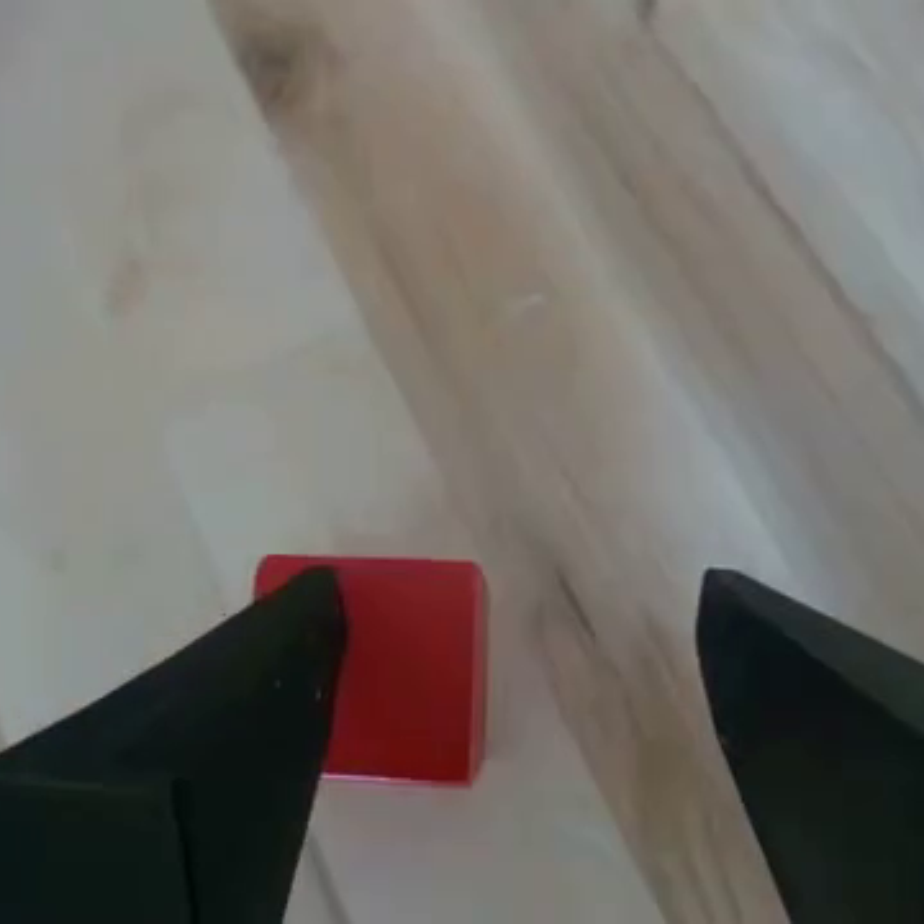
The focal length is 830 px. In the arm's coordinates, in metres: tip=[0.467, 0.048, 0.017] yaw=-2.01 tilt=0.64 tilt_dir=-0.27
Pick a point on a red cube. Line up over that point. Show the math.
Red cube: pixel (376, 671)
Spot straight below the gripper: (527, 618)
Offset right in the picture ≈ -0.019 m
Offset up in the picture ≈ -0.009 m
Picture right, in the arm's axes = (cos(yaw), sin(yaw)) = (cos(-2.01), sin(-2.01)) = (-0.425, -0.905)
Picture up, in the arm's axes = (-sin(yaw), cos(yaw)) = (0.905, -0.425)
Move = offset right × picture right + offset up × picture up = -0.019 × (-0.425, -0.905) + (-0.009) × (0.905, -0.425) = (0.000, 0.021) m
New position = tip + move = (0.467, 0.048) + (0.000, 0.021) = (0.467, 0.069) m
Distance to move = √(0.000² + 0.021²) = 0.021 m
Lined up to begin with (within 0.02 m)? 0.021 ≥ 0.02, so no
